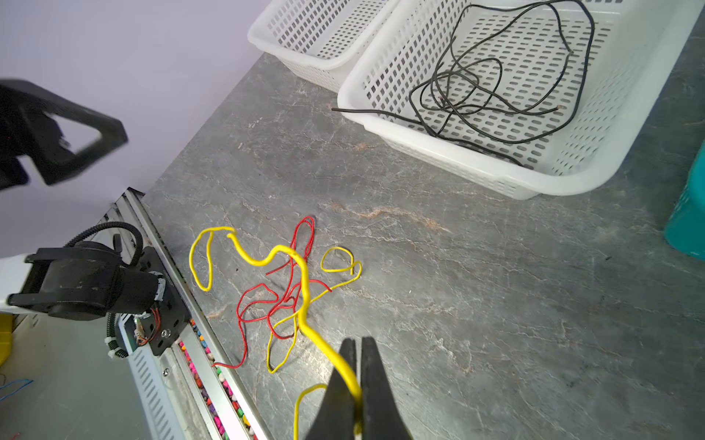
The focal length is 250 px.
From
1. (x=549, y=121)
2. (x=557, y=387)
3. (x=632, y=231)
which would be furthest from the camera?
(x=549, y=121)

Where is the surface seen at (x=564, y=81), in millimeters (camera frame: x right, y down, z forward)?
(261, -154, 311)

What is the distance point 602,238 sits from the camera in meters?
0.242

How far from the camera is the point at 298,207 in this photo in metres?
0.391

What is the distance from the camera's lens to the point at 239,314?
0.357 metres

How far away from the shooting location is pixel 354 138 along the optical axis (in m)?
0.403

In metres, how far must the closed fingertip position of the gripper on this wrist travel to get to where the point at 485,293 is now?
0.217

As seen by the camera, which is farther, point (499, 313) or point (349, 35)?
point (349, 35)

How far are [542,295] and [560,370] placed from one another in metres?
0.060

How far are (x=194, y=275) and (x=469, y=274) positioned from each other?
42.5 centimetres

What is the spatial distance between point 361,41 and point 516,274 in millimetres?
319

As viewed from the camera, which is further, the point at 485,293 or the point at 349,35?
the point at 349,35

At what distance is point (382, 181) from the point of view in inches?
13.97

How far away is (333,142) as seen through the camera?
0.417m

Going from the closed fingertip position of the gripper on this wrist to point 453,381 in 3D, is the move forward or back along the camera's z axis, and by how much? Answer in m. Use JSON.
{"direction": "forward", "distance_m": 0.147}

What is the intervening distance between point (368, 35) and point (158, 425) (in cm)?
56.6

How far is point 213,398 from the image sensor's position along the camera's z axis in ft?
1.069

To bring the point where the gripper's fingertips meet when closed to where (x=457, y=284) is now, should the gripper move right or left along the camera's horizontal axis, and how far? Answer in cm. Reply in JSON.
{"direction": "right", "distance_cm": 11.2}

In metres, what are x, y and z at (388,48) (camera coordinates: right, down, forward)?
(0.041, -0.196, 0.317)

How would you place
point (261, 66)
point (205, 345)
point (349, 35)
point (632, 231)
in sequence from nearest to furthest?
point (632, 231) < point (205, 345) < point (349, 35) < point (261, 66)

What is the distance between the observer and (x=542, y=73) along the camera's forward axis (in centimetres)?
32.1

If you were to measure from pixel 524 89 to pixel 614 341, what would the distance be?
27.8 centimetres

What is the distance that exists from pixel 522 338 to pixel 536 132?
21.9 cm

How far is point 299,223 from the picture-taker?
1.221ft

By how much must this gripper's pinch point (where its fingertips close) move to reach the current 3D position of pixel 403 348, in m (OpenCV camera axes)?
(0.052, 0.088, 0.173)

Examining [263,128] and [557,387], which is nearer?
[557,387]

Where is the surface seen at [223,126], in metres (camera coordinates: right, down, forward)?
(-0.300, -0.179, 0.555)
